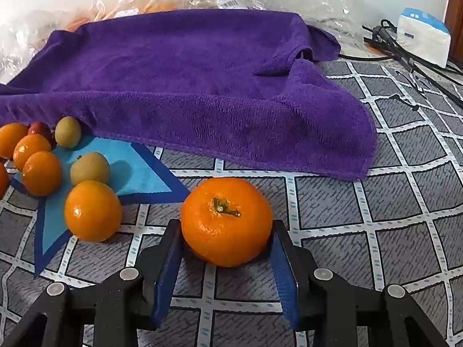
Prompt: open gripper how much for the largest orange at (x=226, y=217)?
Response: ~3.9 centimetres

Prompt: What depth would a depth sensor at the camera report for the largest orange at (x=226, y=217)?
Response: ~9.7 centimetres

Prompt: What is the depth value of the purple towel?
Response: ~20.6 centimetres

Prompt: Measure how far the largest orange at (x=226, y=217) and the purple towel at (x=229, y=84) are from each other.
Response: ~14.0 centimetres

